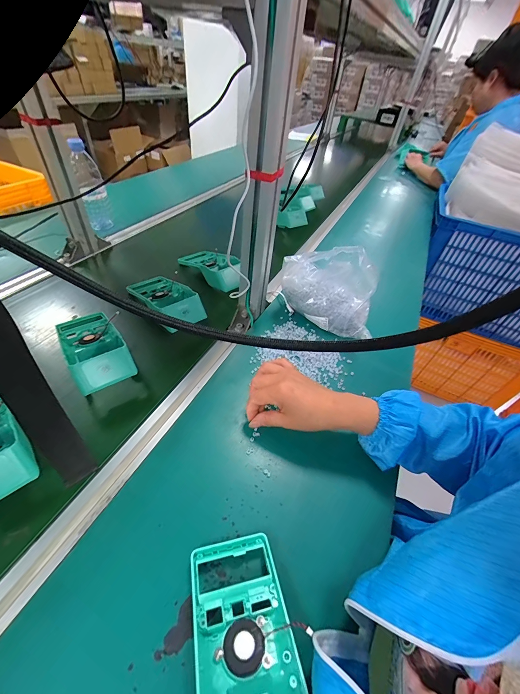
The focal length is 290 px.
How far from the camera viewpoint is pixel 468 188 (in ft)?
3.146

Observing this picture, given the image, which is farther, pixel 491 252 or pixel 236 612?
pixel 491 252

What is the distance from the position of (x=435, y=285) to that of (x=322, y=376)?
0.927 metres

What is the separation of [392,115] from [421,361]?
6.185 ft

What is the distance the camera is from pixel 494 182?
91.2 cm

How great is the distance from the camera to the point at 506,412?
133.4cm

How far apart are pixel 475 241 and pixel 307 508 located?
1040 millimetres

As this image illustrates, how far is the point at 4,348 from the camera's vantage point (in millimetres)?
162

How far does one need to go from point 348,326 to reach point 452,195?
830mm

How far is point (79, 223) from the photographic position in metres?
0.629

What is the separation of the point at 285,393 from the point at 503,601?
0.772 feet

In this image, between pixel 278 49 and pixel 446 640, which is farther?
pixel 278 49

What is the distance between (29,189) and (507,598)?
120.1 centimetres

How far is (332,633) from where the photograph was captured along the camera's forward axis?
9.47 inches

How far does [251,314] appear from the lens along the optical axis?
53.9 centimetres

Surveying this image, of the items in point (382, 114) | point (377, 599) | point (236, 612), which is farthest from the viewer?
point (382, 114)

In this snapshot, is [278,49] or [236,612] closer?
[236,612]

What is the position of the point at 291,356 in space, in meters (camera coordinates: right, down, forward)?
(0.057, 0.016, 0.511)

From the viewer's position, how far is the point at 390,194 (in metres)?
1.419

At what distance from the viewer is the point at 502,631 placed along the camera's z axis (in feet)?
0.558

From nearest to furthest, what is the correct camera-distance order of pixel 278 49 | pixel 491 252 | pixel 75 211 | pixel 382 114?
pixel 278 49, pixel 75 211, pixel 491 252, pixel 382 114

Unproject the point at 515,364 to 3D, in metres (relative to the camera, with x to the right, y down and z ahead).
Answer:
(1.043, 0.073, 1.163)

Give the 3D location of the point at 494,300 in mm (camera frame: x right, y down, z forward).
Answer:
(869, -174, 1060)
